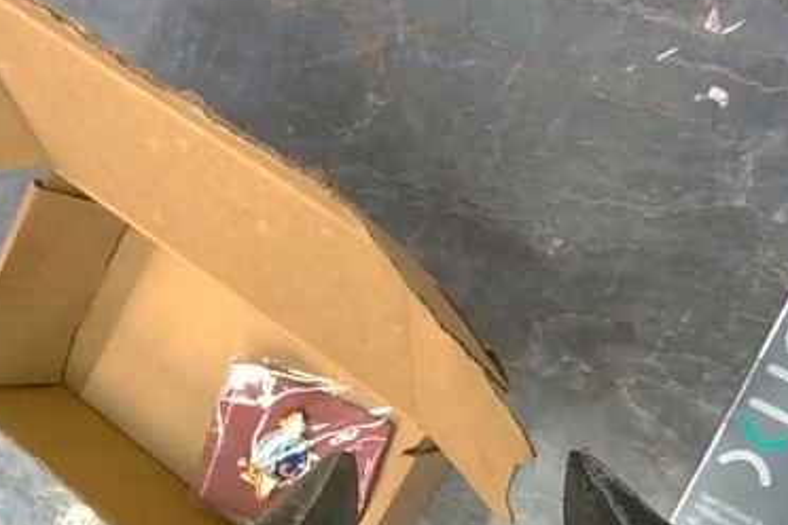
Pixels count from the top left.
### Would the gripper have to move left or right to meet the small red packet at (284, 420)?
left

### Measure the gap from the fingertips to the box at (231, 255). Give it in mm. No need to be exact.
132 mm

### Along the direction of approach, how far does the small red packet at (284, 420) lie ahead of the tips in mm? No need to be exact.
111 mm

